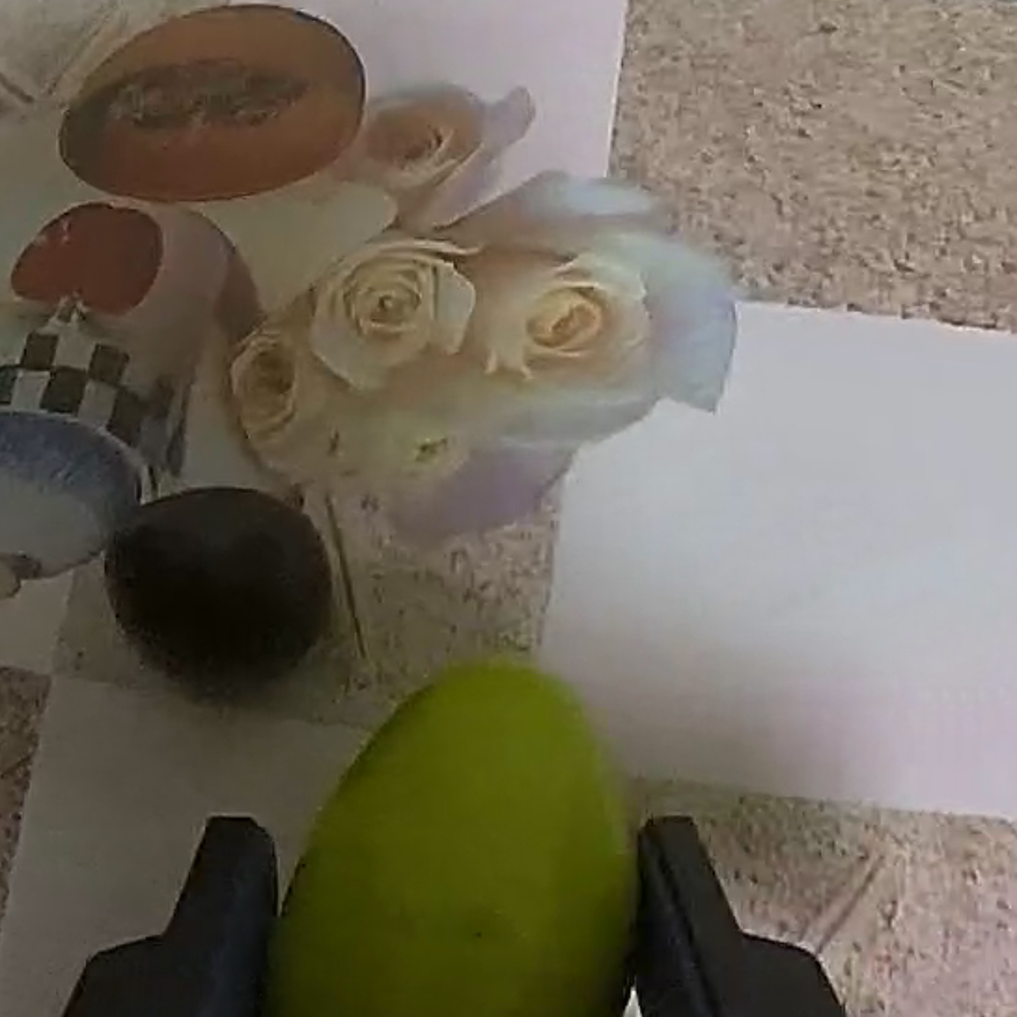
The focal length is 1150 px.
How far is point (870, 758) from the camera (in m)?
0.127
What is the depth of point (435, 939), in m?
0.099
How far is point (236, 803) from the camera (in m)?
0.143
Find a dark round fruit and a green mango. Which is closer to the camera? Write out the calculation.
Dark round fruit: at (221, 581), depth ≈ 13.0 cm
Green mango: at (445, 954), depth ≈ 9.9 cm
Depths: 9.9 < 13.0
Answer: green mango
